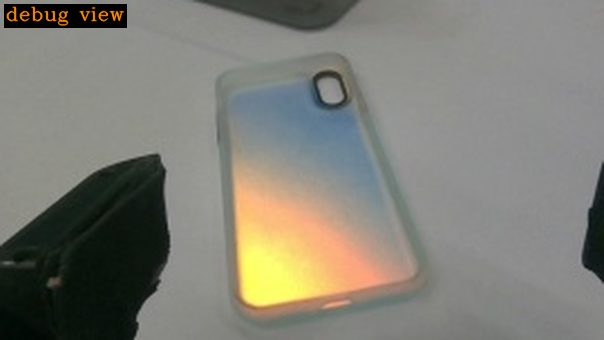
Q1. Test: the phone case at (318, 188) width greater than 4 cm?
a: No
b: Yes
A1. b

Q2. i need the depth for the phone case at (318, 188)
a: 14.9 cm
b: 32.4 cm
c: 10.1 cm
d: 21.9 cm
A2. d

